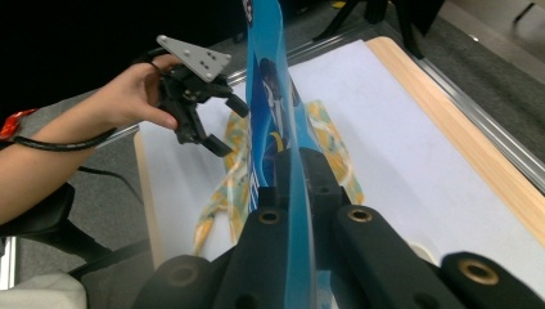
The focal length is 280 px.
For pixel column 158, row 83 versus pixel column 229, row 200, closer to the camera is pixel column 158, row 83.
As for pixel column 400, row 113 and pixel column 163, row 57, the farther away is pixel column 400, row 113.
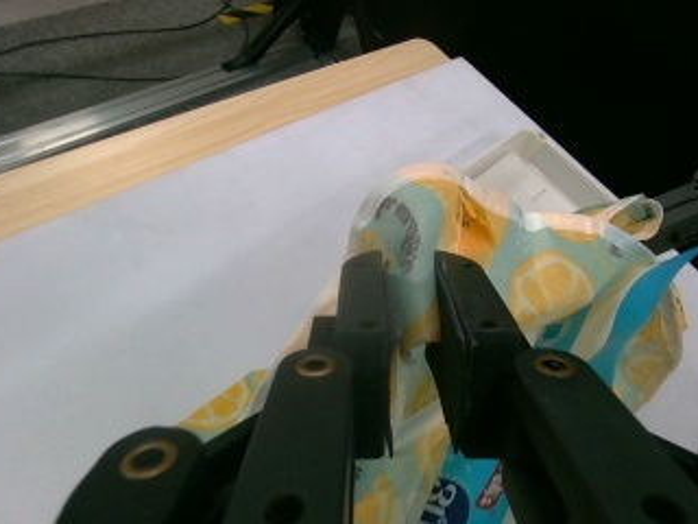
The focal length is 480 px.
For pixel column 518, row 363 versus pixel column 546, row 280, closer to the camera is pixel column 518, row 363.
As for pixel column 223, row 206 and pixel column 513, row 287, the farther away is pixel column 223, row 206.
